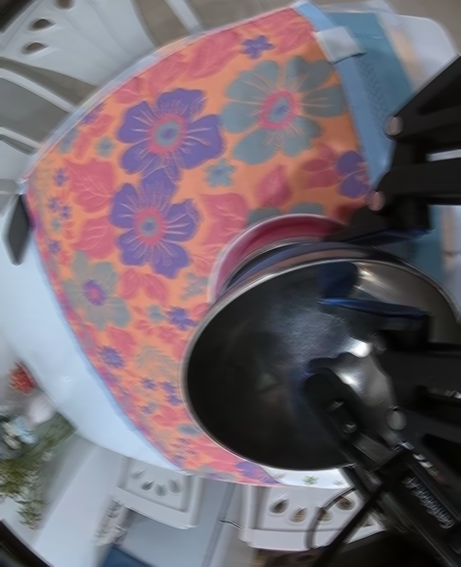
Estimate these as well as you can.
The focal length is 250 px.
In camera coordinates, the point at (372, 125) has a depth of 0.150 meters.
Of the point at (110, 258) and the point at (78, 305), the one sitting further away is the point at (78, 305).
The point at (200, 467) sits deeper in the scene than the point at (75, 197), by 0.204 meters.
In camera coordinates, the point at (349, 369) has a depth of 0.134 meters.
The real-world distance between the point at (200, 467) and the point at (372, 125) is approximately 0.679 meters.
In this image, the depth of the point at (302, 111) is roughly 0.164 meters.
